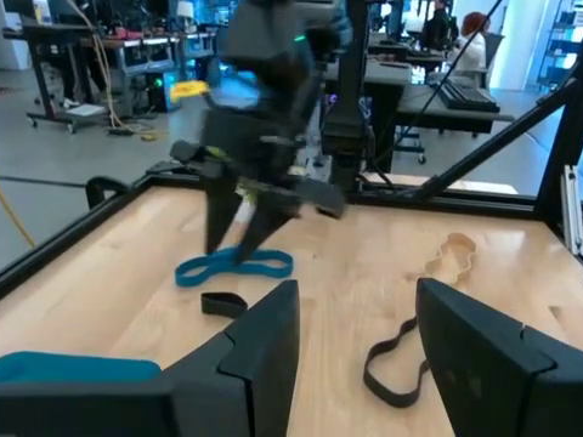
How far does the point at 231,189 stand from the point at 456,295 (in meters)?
0.32

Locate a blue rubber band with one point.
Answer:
[227,266]

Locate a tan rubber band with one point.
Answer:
[451, 254]

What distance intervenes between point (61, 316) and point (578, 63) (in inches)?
29.76

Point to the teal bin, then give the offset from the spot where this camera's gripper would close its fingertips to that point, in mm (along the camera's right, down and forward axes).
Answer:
(43, 365), offset (-199, 88, 188)

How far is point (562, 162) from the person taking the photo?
1.991 ft

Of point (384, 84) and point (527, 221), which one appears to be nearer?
point (527, 221)

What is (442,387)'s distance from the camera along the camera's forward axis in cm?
8.7

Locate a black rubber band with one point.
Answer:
(392, 362)

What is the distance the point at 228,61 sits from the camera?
313mm

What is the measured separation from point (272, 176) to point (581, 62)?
1.692ft

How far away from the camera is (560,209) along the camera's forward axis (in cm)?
62.5

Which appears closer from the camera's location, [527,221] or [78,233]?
[78,233]

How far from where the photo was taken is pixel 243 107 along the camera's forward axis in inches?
13.00

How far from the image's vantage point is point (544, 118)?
59.1cm

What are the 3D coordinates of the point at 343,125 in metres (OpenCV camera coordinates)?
(0.087, -0.154, 0.651)

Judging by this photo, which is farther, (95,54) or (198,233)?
(95,54)

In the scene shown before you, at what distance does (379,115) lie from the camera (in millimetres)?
1268

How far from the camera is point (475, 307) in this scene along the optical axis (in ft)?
0.27

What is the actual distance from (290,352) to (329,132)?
60.1cm

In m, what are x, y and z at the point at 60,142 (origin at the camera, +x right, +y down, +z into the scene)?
(-2.127, -0.700, 3.767)
